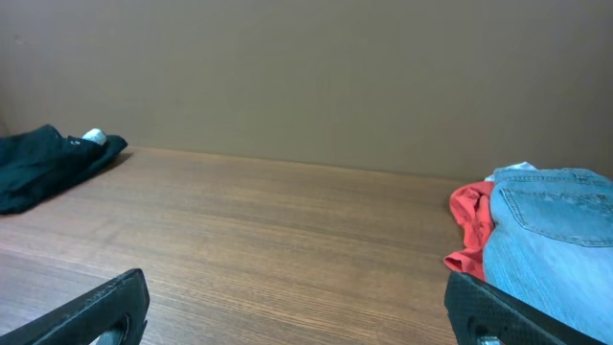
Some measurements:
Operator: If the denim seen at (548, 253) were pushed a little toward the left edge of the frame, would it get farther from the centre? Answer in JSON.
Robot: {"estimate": "no"}
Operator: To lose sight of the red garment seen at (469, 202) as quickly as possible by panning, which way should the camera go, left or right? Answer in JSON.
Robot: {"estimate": "left"}
